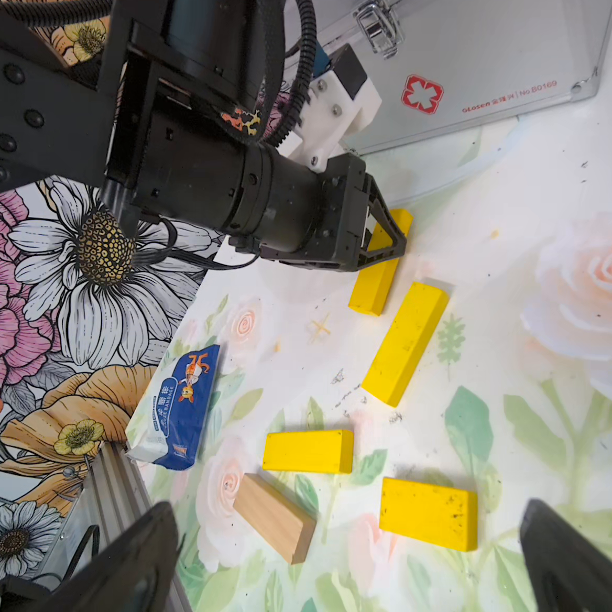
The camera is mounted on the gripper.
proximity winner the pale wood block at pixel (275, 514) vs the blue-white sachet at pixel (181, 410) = pale wood block
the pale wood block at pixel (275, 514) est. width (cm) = 3.9
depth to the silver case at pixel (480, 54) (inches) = 10.6
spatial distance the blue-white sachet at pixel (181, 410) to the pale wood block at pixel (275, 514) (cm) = 19.9
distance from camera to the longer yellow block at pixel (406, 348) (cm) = 27.2
